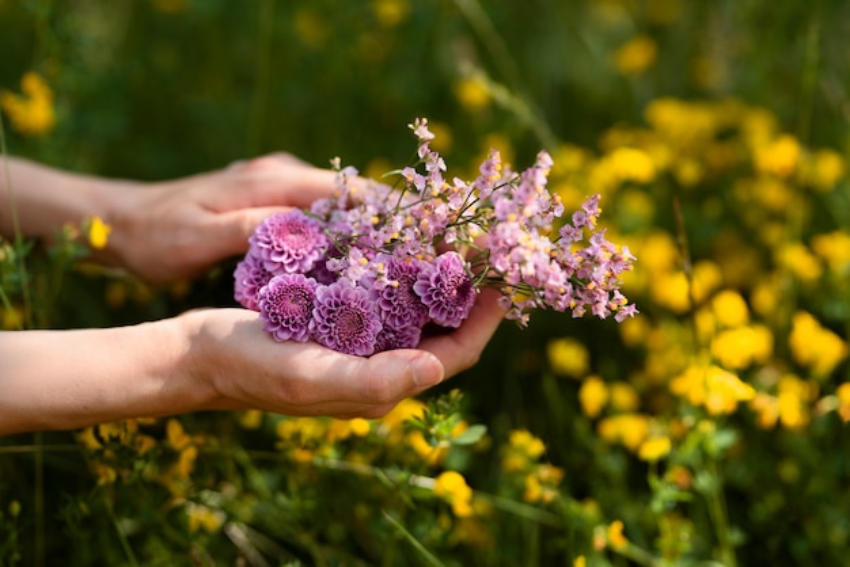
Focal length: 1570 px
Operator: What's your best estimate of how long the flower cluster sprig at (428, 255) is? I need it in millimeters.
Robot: 215 mm
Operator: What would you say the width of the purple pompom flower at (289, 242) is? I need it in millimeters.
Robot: 46 mm
